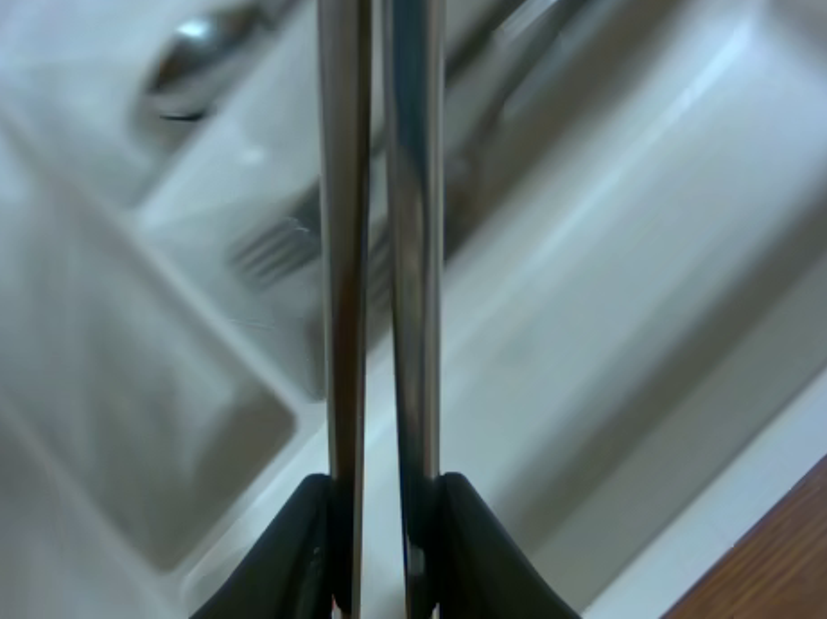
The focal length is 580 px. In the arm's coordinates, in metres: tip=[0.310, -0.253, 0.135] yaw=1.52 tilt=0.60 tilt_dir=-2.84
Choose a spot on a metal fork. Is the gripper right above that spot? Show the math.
Metal fork: at (510, 38)
Going straight down, the gripper lands at: (468, 420)
Gap right in the image ≈ 0.018 m
Gap up in the image ≈ 0.153 m
Image right, in the arm's axes = (cos(yaw), sin(yaw)) = (cos(1.52), sin(1.52)) = (0.051, 0.999)
Image up, in the arm's axes = (-sin(yaw), cos(yaw)) = (-0.999, 0.051)
Move = gap right · image right + gap up · image up = 0.018 · (0.051, 0.999) + 0.153 · (-0.999, 0.051) = (-0.152, 0.026) m
Target = tip + move = (0.310, -0.253) + (-0.152, 0.026) = (0.158, -0.227) m
Distance to move = √((-0.152)² + 0.026²) = 0.154 m
Lined up (within 0.02 m)? 0.154 ≥ 0.02, so no
